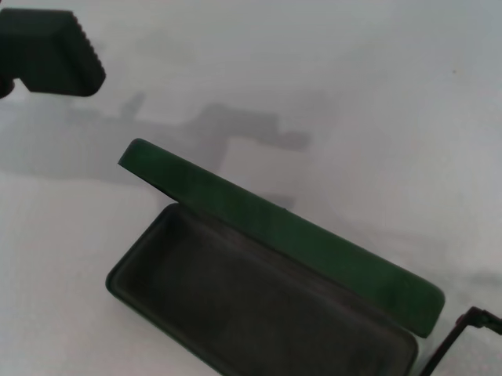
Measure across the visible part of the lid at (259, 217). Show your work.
Physical span ~ 16.5 cm
Edges: (130, 145), (438, 317)
Span in pixels = sqrt((438 - 130)**2 + (317 - 145)**2) = 353 px
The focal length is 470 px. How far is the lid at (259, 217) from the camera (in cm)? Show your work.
Depth = focal length * physical span / span in pixels = 470 * 16.5 / 353 = 22.0 cm
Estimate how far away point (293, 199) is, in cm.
31.2
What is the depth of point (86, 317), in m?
0.286
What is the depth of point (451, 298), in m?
0.265
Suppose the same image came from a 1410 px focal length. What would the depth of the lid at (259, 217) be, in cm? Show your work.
Depth = focal length * physical span / span in pixels = 1410 * 16.5 / 353 = 65.9 cm
